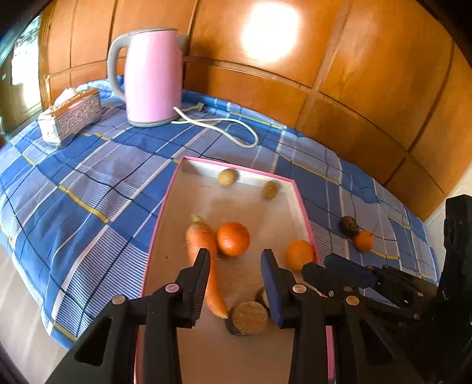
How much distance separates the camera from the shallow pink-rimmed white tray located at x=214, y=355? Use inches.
Depth: 5.1in.
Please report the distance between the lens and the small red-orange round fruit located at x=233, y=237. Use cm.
Somewhere near 18.6cm.
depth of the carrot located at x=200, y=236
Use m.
I'd estimate 0.181m.
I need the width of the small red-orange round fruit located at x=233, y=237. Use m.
Something like 0.036m.
